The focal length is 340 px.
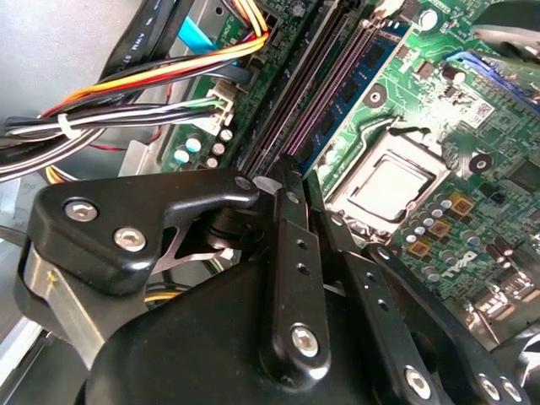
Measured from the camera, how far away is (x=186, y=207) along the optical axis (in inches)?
3.69

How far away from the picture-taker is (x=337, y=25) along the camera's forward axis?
144 mm

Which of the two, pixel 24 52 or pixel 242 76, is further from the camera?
pixel 24 52

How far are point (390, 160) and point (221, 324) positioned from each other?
0.14 m

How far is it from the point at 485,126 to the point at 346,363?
0.16 meters

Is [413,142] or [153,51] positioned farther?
[413,142]

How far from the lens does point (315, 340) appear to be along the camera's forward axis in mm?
67

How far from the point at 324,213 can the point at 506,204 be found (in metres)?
0.14

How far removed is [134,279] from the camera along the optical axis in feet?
0.23

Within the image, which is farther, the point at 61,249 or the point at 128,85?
the point at 128,85

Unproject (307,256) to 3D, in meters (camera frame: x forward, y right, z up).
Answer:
(0.092, 0.011, -0.016)

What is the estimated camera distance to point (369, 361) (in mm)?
74

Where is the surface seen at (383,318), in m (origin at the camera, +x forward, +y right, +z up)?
(0.081, 0.028, -0.029)

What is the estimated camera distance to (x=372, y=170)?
184 mm

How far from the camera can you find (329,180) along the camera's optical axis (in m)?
0.19

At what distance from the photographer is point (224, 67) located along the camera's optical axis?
0.405ft

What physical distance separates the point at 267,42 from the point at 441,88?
0.09 metres

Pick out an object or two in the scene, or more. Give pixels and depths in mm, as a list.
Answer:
- socket [393,181]: 187 mm
